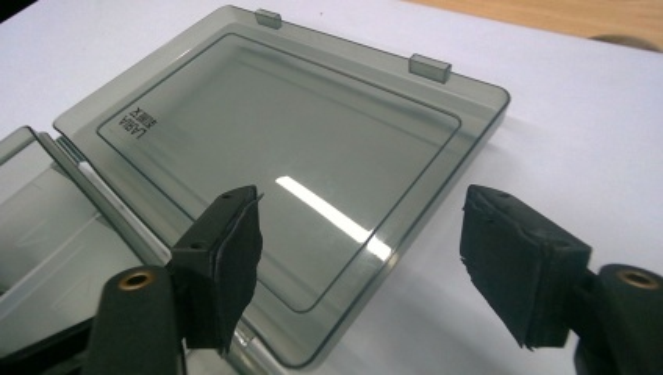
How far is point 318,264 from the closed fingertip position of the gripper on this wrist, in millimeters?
45

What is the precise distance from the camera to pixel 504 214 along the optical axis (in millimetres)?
78

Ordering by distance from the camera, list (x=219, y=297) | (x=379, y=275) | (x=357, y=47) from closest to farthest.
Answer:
(x=219, y=297), (x=379, y=275), (x=357, y=47)

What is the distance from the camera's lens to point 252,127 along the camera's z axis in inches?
7.98

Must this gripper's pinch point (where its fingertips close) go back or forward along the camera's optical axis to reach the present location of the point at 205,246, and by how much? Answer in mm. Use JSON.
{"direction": "back", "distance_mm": 46}

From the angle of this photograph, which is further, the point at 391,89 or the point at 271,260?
the point at 391,89

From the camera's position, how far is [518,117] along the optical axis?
0.17m

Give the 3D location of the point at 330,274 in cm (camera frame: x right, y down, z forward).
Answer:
(0.0, 3.7, 14.3)

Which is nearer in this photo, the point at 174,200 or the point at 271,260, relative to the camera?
the point at 271,260

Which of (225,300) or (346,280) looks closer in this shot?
(225,300)

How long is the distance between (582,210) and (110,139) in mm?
267

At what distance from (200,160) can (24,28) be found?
34.0cm

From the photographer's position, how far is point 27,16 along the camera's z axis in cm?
38.1

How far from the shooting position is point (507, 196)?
8.8 centimetres

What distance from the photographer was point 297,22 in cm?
25.5

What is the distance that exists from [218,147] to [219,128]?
0.02 meters

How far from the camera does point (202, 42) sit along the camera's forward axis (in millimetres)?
270

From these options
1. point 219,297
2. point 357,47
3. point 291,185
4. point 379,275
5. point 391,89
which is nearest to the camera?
point 219,297

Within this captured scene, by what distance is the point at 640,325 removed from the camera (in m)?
0.05

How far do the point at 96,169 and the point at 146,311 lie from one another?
197mm

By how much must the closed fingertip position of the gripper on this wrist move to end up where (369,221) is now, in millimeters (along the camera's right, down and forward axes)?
(9, 9, 40)

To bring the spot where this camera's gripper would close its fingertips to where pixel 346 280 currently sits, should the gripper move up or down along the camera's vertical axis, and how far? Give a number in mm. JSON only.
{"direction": "down", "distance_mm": 32}

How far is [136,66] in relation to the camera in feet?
0.89

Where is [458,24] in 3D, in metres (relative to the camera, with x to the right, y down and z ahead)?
(0.081, -0.103, 0.214)

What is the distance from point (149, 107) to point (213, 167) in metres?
0.09

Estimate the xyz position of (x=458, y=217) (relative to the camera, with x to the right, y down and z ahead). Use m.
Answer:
(0.054, 0.013, 0.144)

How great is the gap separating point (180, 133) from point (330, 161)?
104 millimetres
